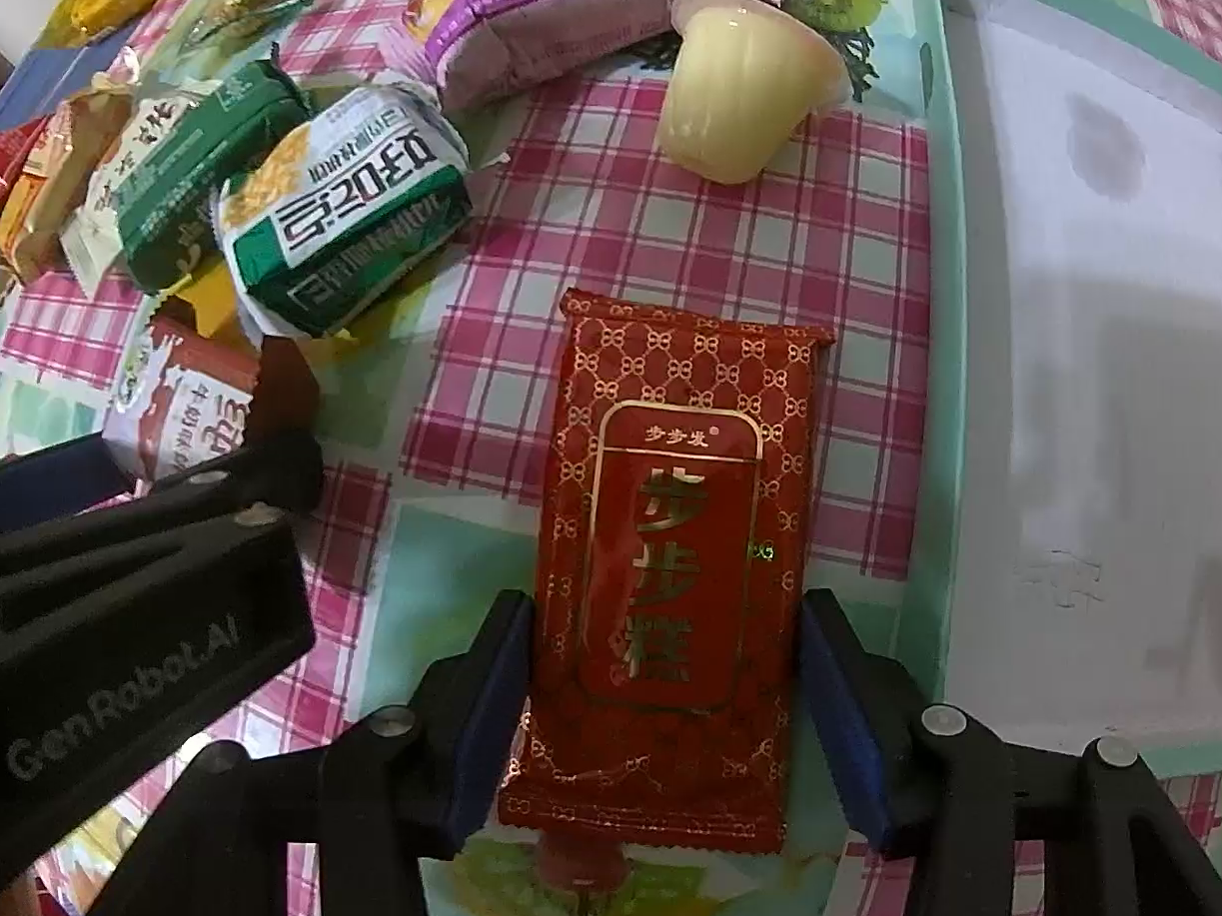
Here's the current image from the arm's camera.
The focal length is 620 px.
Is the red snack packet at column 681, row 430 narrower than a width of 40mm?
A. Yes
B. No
B
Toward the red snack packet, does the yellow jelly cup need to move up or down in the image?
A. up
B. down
B
